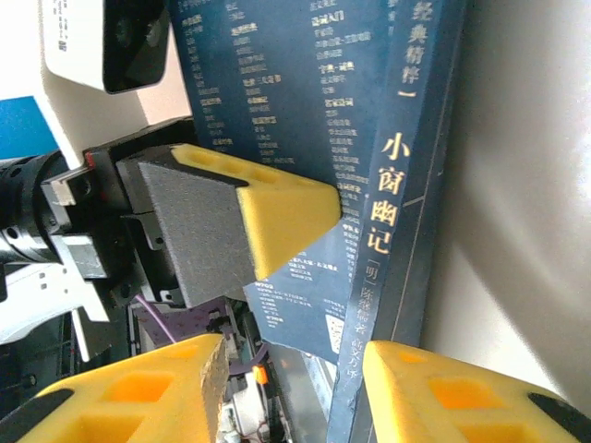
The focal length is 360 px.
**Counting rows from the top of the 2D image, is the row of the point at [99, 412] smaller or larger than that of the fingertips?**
larger

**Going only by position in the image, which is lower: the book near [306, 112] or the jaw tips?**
the jaw tips

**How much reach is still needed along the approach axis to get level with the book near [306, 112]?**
about 2.1 in

